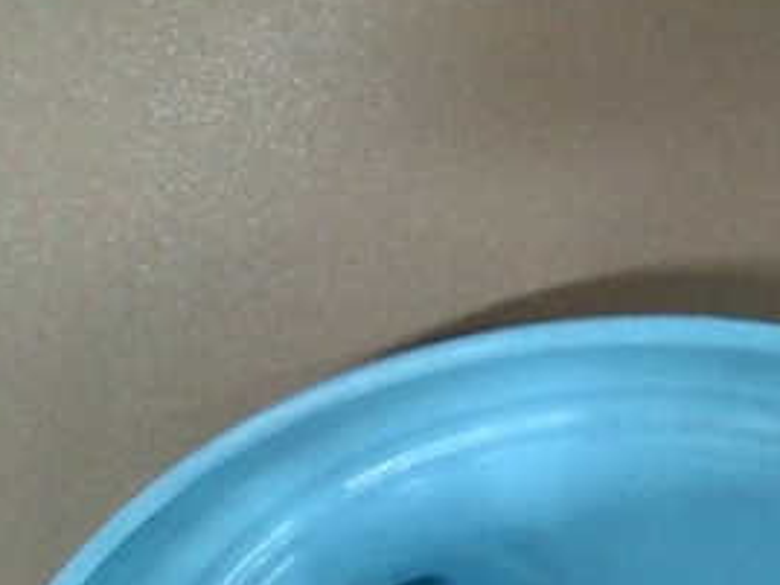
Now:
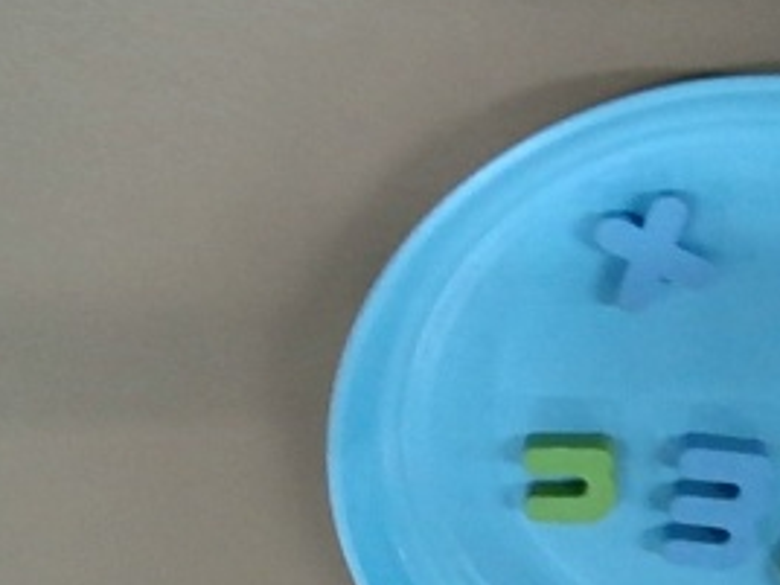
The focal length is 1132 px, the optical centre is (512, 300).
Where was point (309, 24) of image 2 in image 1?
out of view
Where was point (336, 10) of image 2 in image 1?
out of view
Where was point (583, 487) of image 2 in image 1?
out of view
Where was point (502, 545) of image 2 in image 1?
out of view
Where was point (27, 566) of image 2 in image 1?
out of view
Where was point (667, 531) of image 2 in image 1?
out of view
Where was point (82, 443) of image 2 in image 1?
out of view
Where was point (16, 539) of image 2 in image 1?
out of view
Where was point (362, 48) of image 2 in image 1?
out of view
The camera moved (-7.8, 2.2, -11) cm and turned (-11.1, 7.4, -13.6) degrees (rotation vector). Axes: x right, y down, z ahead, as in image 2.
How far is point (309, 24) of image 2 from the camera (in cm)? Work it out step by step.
Match in image 1: out of view, so can't triangulate
Depth ≈ 26.5 cm
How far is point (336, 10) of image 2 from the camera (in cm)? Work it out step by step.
Match in image 1: out of view, so can't triangulate
Depth ≈ 26.4 cm
